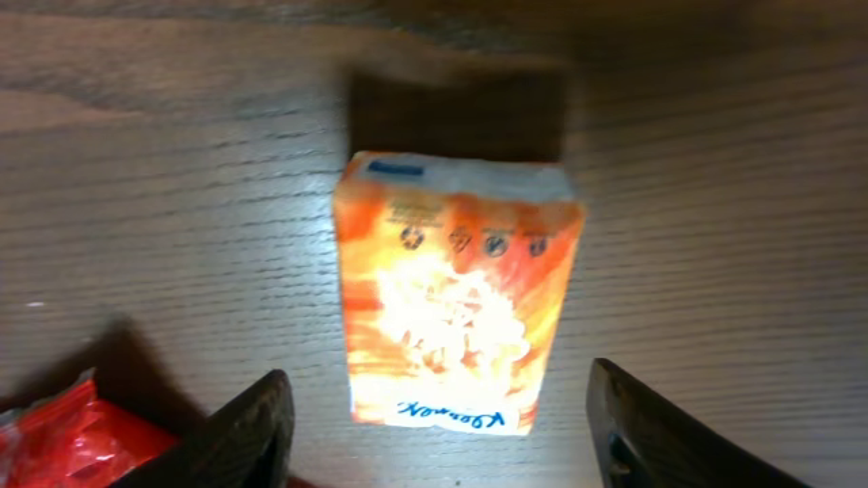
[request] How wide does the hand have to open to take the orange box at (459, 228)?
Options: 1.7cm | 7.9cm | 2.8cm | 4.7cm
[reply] 4.7cm
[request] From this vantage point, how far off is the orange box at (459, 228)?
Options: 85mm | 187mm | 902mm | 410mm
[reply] 85mm
